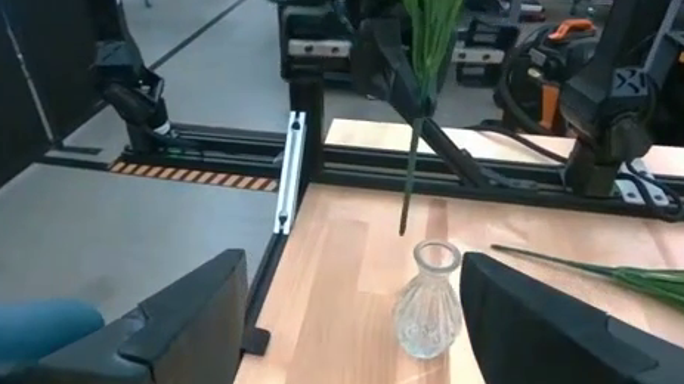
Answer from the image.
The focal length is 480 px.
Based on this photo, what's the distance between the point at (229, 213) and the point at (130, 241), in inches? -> Best guess: 15.2 in.
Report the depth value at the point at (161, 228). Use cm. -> It's about 181.6 cm away.
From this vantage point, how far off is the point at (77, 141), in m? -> Its depth is about 2.373 m.
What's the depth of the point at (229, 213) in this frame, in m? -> About 1.895 m from the camera.
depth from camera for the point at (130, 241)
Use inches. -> Close to 69.3 in.
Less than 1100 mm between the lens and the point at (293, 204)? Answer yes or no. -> Yes
